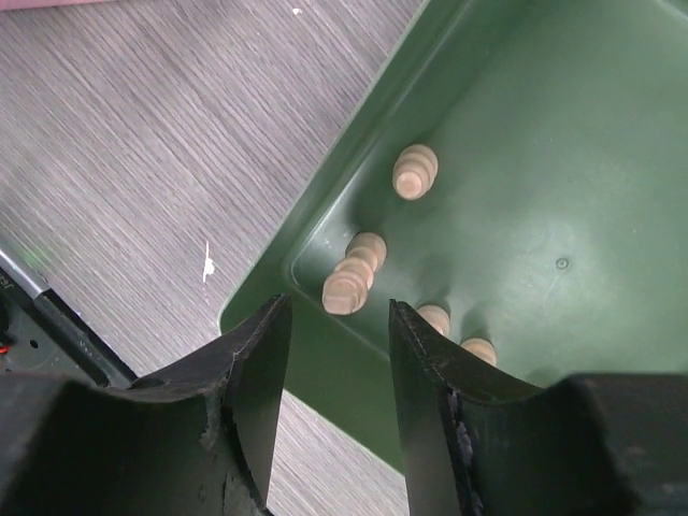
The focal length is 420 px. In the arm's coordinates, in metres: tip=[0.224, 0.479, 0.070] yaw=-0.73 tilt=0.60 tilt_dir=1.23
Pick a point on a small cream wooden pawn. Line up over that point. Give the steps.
Small cream wooden pawn: at (347, 285)
Spot straight below the gripper: (337, 308)
Error right in the image ≈ 0.003 m
Error up in the image ≈ 0.008 m
Image right, in the arm's axes = (cos(yaw), sin(yaw)) = (cos(-0.73), sin(-0.73)) = (0.745, -0.667)
Image up, in the arm's axes = (-sin(yaw), cos(yaw)) = (0.667, 0.745)
Move = error right × image right + error up × image up = 0.003 × (0.745, -0.667) + 0.008 × (0.667, 0.745) = (0.008, 0.004) m
New position = tip + move = (0.224, 0.479) + (0.008, 0.004) = (0.232, 0.483) m
Distance to move = √(0.008² + 0.004²) = 0.009 m
Lined up before moving (within 0.02 m)? 0.009 < 0.02, so yes
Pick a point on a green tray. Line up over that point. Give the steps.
Green tray: at (548, 104)
Spot straight below the gripper: (337, 308)
Error right in the image ≈ 0.068 m
Error up in the image ≈ 0.070 m
Image right, in the arm's axes = (cos(yaw), sin(yaw)) = (cos(-0.73), sin(-0.73)) = (0.745, -0.667)
Image up, in the arm's axes = (-sin(yaw), cos(yaw)) = (0.667, 0.745)
Move = error right × image right + error up × image up = 0.068 × (0.745, -0.667) + 0.070 × (0.667, 0.745) = (0.097, 0.007) m
New position = tip + move = (0.224, 0.479) + (0.097, 0.007) = (0.321, 0.486) m
Distance to move = √(0.097² + 0.007²) = 0.097 m
Lined up before moving (within 0.02 m)? 0.097 ≥ 0.02, so no
